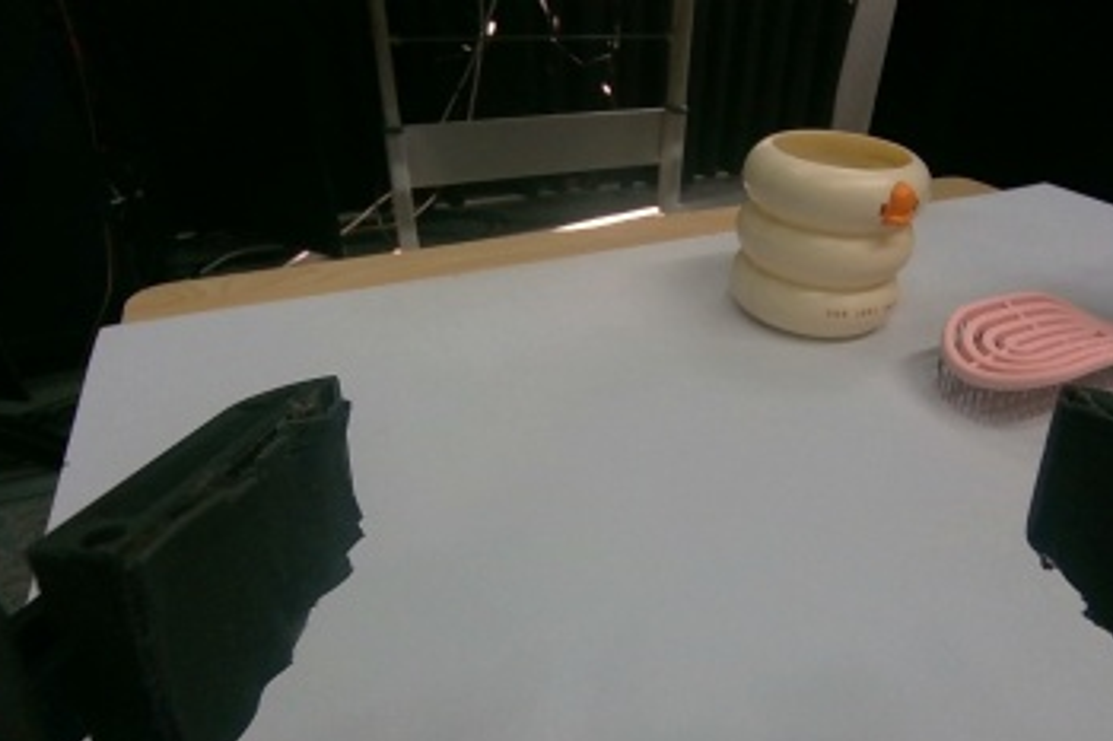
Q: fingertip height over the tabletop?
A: 13.0 cm
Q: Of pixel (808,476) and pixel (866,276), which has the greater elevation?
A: Pixel (866,276)
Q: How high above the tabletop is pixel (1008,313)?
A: 3.4 cm
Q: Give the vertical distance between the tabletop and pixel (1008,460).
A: 0.0 cm
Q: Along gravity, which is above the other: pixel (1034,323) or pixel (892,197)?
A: Pixel (892,197)
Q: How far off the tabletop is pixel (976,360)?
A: 2.6 cm
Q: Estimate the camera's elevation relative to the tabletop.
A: 19.9 cm
